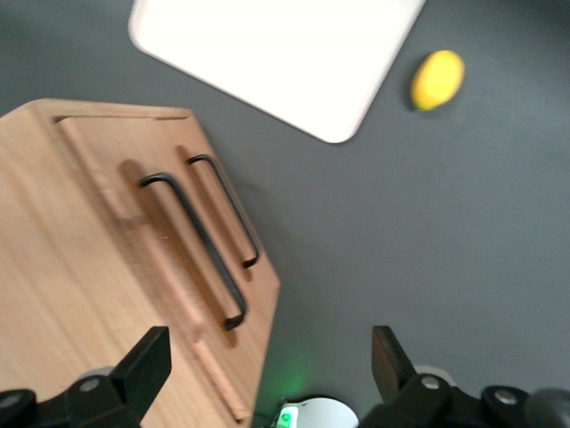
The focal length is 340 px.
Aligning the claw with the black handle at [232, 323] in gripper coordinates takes 0.047 meters to the left and 0.078 meters down.
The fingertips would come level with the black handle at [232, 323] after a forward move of 0.177 meters.
